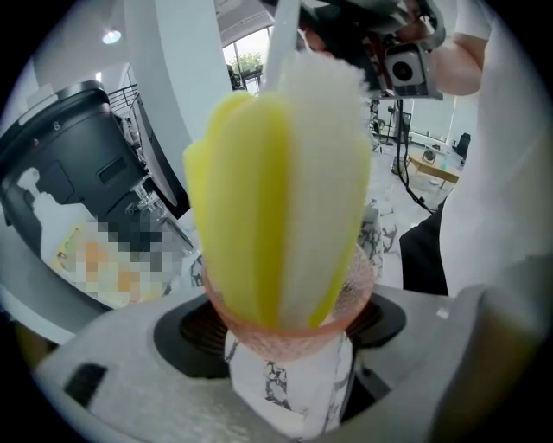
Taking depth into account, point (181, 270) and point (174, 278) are 2 cm apart.
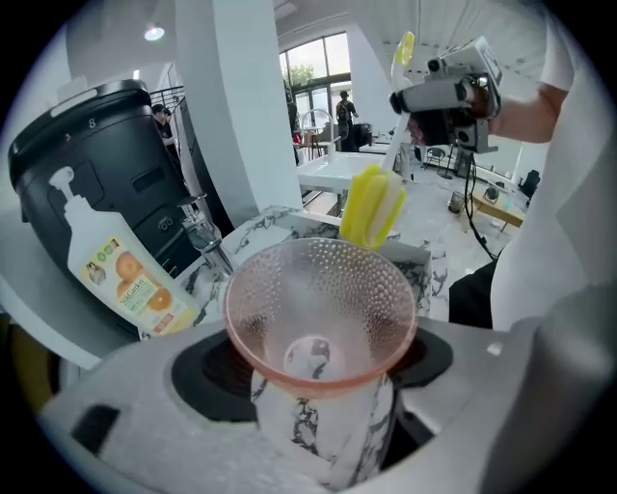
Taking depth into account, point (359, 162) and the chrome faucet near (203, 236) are 100 cm apart.
